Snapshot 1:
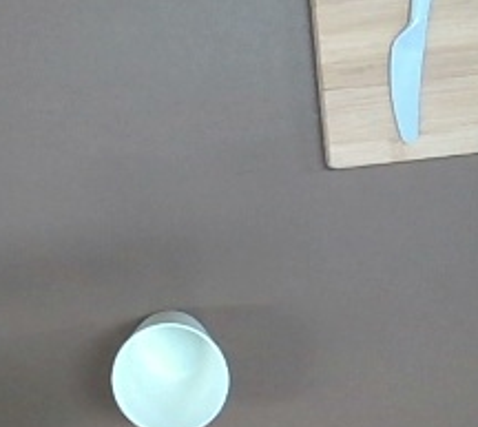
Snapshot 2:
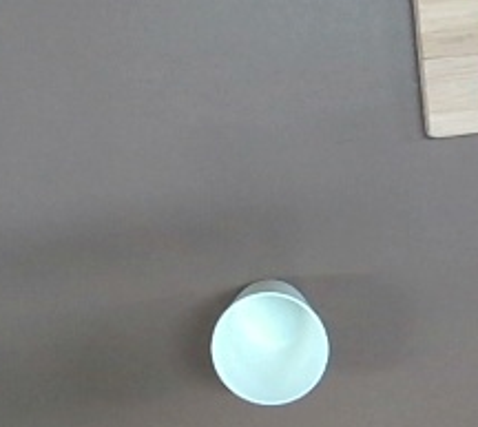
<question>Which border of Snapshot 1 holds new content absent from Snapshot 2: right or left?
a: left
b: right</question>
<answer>b</answer>
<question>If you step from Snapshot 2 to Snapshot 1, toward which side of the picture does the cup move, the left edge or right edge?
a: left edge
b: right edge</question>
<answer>a</answer>
